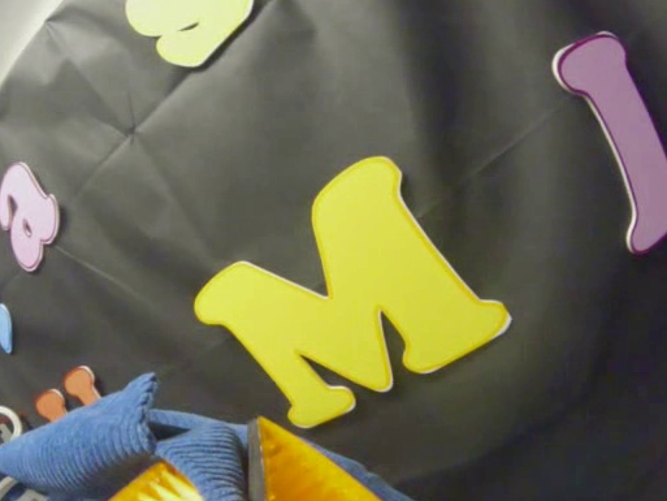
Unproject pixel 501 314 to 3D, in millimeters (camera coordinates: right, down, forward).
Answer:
(214, 87, 490)

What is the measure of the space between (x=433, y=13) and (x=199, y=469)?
0.574 metres

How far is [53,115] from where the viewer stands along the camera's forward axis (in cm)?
63.7

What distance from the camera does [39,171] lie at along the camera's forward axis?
66.0cm

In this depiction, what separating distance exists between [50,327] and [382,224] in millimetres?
701

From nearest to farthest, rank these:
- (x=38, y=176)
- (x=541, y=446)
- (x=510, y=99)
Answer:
(x=510, y=99) → (x=541, y=446) → (x=38, y=176)

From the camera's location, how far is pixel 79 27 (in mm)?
598

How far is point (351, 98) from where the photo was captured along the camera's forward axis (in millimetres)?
503

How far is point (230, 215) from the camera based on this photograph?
0.564 metres

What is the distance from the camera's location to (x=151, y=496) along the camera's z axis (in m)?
0.086

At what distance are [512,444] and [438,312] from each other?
0.276 m

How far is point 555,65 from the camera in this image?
1.378 ft

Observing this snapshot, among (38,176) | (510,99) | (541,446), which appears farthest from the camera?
(38,176)

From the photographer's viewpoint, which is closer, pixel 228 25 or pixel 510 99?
pixel 510 99

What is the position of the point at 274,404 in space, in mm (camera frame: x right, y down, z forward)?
(-78, 259, 579)

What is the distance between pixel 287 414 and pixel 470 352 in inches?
11.13

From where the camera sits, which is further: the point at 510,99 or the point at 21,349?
the point at 21,349

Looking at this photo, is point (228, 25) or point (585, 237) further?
point (228, 25)

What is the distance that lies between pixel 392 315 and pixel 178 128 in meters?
0.433

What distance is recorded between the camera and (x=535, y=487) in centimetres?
53.4

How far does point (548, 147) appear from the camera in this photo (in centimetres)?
45.0

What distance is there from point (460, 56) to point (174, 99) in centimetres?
42.3

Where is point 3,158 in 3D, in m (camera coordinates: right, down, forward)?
(-0.711, -0.244, 0.685)
